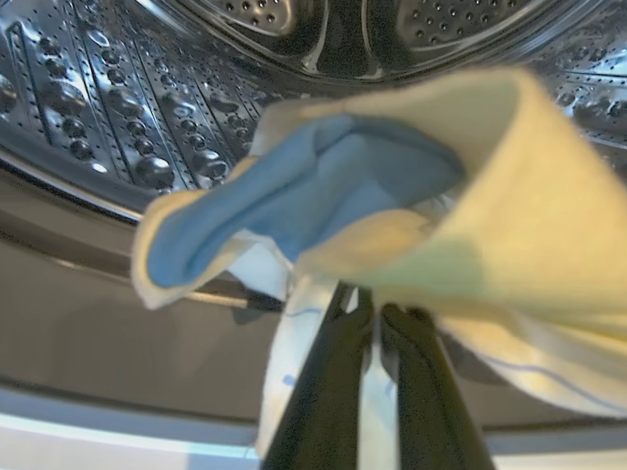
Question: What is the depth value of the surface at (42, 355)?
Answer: Approximately 151 mm.

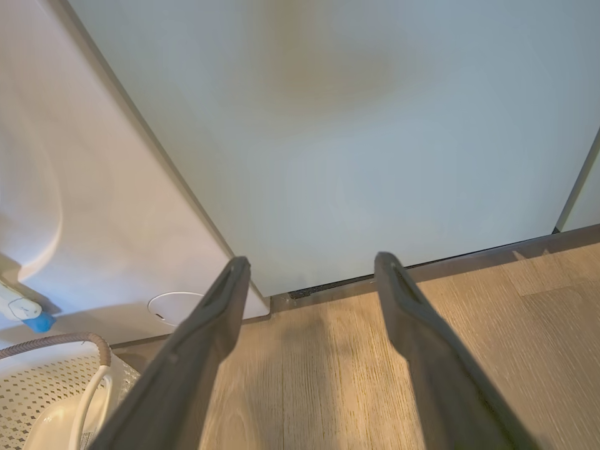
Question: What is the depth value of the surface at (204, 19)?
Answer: Approximately 200 mm.

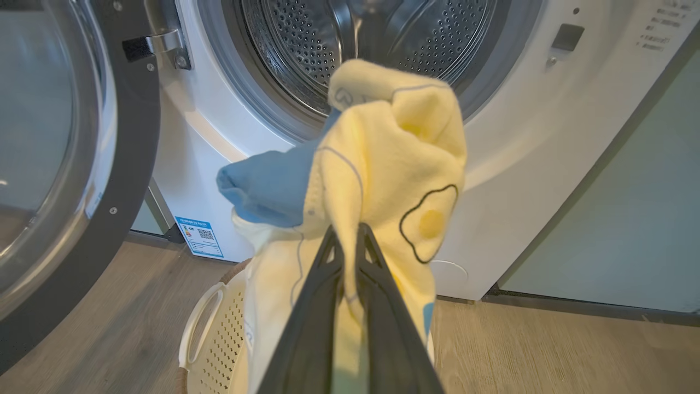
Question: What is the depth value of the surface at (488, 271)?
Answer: Approximately 457 mm.

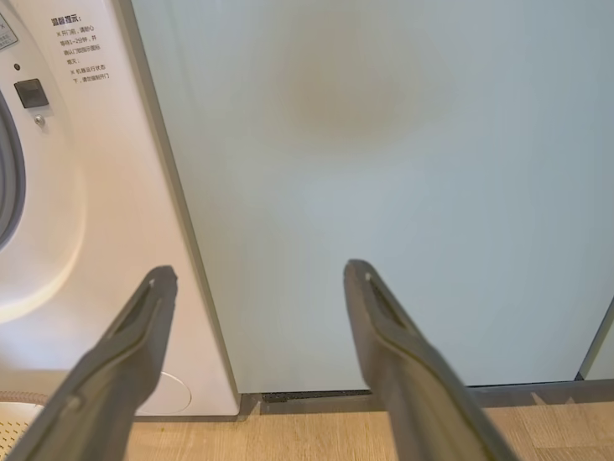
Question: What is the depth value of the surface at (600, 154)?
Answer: Approximately 344 mm.

